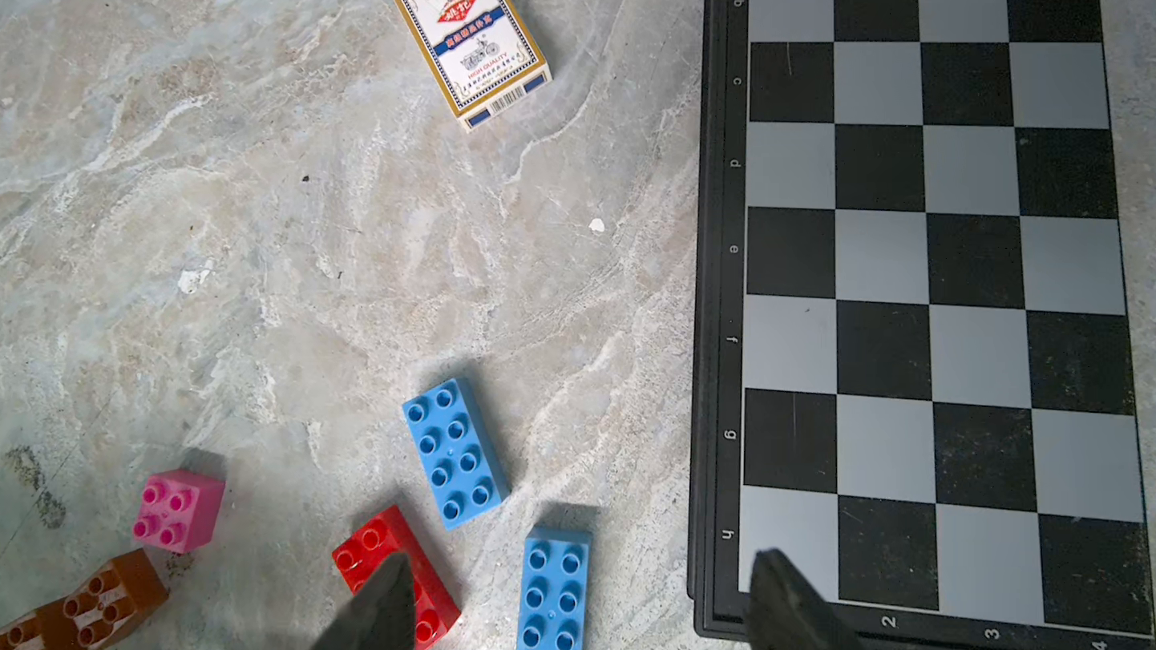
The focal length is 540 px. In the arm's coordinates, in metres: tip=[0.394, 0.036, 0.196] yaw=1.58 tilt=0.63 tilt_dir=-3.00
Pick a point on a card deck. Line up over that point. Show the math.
Card deck: at (471, 35)
Where the gripper would land: (612, 439)
Gap right in the image ≈ -0.076 m
Gap up in the image ≈ 0.205 m
Image right, in the arm's axes = (cos(yaw), sin(yaw)) = (cos(1.58), sin(1.58)) = (-0.009, 1.000)
Image up, in the arm's axes = (-sin(yaw), cos(yaw)) = (-1.000, -0.009)
Move = gap right × image right + gap up × image up = -0.076 × (-0.009, 1.000) + 0.205 × (-1.000, -0.009) = (-0.204, -0.078) m
Goal = tip + move = (0.394, 0.036) + (-0.204, -0.078) = (0.190, -0.042) m
Length of the move = √((-0.204)² + (-0.078)²) = 0.218 m
Already lined up (within 0.02 m)? 0.218 ≥ 0.02, so no
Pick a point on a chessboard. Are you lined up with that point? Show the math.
Chessboard: at (929, 247)
Where the gripper would land: (612, 439)
Gap right in the image ≈ 0.143 m
Gap up in the image ≈ 0.085 m
Image right, in the arm's axes = (cos(yaw), sin(yaw)) = (cos(1.58), sin(1.58)) = (-0.009, 1.000)
Image up, in the arm's axes = (-sin(yaw), cos(yaw)) = (-1.000, -0.009)
Move = gap right × image right + gap up × image up = 0.143 × (-0.009, 1.000) + 0.085 × (-1.000, -0.009) = (-0.086, 0.142) m
Goal = tip + move = (0.394, 0.036) + (-0.086, 0.142) = (0.308, 0.178) m
Length of the move = √((-0.086)² + 0.142²) = 0.166 m
Lined up (within 0.02 m)? 0.166 ≥ 0.02, so no
